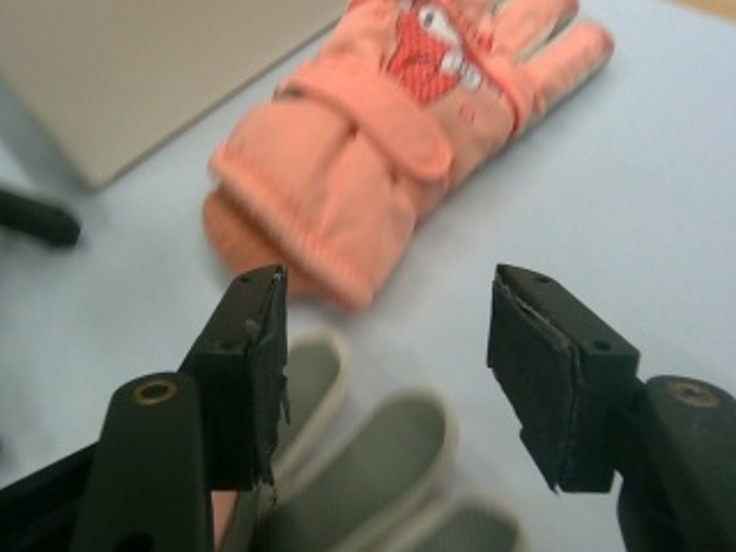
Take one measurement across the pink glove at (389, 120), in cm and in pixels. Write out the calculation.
Actual size ≈ 7.3 cm
Opposite edges: (320, 53), (455, 185)
Size in the image = √((455 − 320)² + (185 − 53)²) = 189 px
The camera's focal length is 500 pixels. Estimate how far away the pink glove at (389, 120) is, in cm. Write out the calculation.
Depth = focal length × actual size ÷ size in the image = 500 × 7.3 ÷ 189 = 19.3 cm
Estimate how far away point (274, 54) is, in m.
0.275
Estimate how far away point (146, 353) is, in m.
0.199
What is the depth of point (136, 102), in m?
0.239
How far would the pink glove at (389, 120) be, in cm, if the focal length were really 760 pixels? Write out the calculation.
Depth = focal length × actual size ÷ size in the image = 760 × 7.3 ÷ 189 = 29.4 cm
